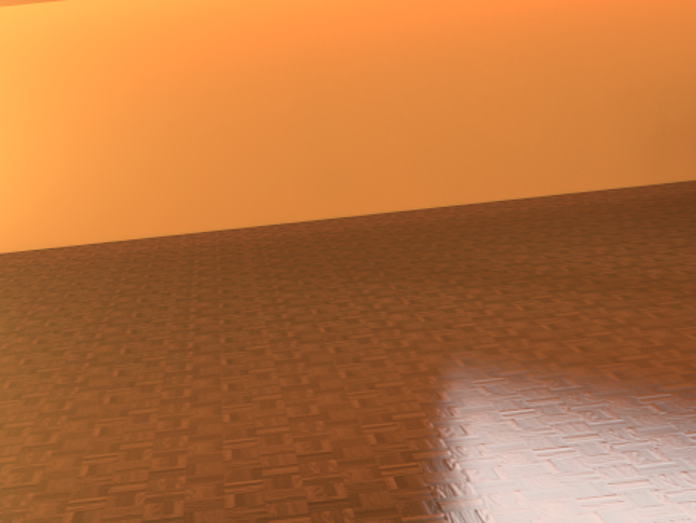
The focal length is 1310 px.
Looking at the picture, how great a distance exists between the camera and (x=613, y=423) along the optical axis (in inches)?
150

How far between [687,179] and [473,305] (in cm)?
450

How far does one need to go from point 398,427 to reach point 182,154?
5683 millimetres

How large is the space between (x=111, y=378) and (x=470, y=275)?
2.21 metres

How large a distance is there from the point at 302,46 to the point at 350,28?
37 centimetres

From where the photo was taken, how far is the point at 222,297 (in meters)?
6.54

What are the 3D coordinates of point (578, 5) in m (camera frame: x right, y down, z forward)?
(1.65, -1.84, 9.49)

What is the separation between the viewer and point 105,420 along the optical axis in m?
4.34

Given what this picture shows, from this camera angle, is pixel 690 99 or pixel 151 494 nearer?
pixel 151 494

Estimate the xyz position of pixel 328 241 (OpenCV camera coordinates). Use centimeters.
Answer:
(-12, -13, 827)

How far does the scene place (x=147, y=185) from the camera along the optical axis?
30.6ft

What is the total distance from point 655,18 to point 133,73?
3.77 metres

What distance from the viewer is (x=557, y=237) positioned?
7551mm

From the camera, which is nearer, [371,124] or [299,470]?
[299,470]

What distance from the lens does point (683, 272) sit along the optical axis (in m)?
6.08

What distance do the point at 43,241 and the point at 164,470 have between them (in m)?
5.88

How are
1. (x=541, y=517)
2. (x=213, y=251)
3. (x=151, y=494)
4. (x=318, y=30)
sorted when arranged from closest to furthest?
(x=541, y=517) → (x=151, y=494) → (x=213, y=251) → (x=318, y=30)

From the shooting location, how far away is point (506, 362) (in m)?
4.65

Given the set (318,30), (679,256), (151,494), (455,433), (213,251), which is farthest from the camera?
(318,30)

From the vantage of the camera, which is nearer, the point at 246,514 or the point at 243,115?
the point at 246,514

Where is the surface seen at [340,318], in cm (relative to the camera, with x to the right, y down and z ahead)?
(-3, 25, 573)

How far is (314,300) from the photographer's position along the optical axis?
6222 millimetres

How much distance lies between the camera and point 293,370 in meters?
4.82
